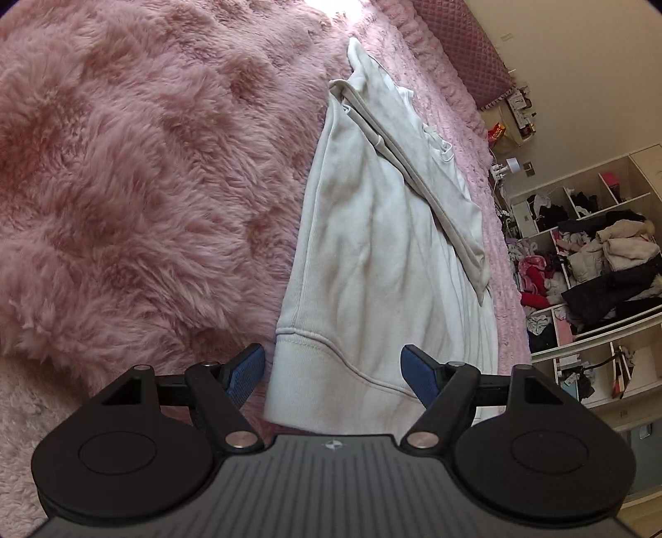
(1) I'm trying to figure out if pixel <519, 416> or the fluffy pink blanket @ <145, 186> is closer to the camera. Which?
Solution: pixel <519, 416>
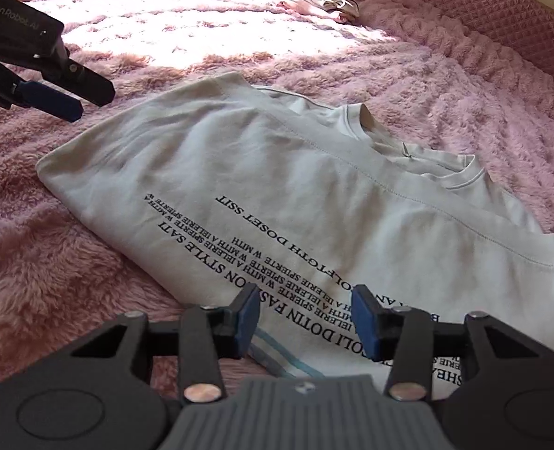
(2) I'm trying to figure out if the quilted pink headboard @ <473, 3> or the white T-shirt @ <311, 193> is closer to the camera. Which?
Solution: white T-shirt
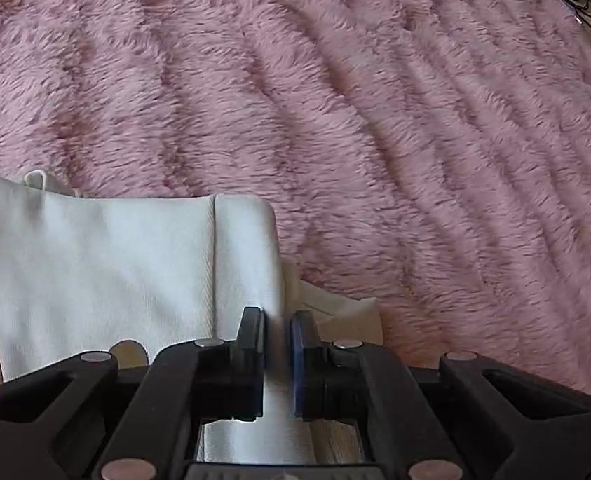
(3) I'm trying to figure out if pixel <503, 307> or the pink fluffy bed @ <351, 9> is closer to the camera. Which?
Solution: pixel <503, 307>
